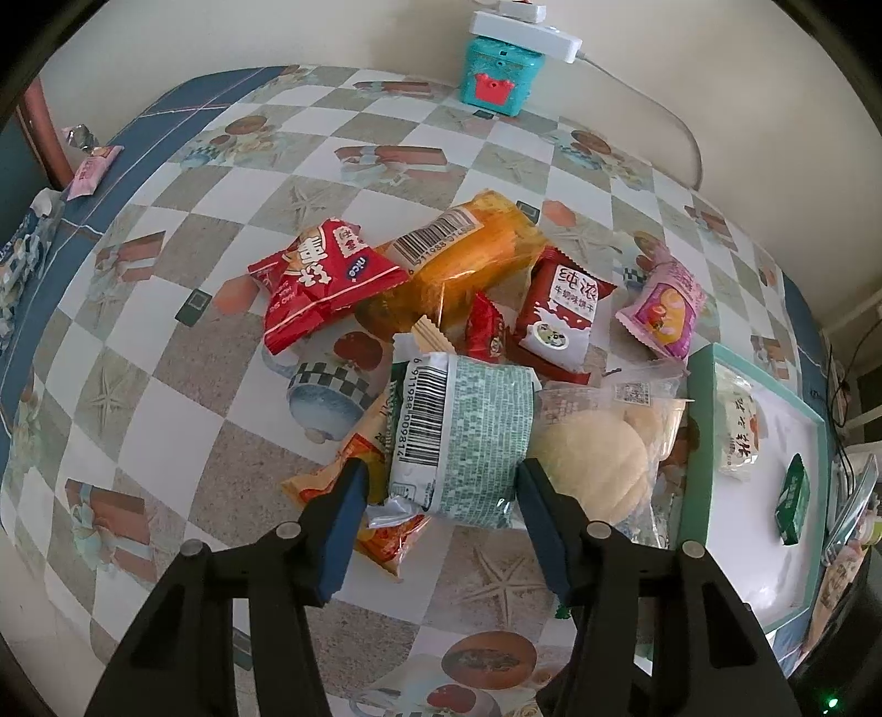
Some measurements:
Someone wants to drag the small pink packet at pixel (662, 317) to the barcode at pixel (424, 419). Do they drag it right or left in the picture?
Left
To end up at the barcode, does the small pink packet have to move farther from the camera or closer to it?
Closer
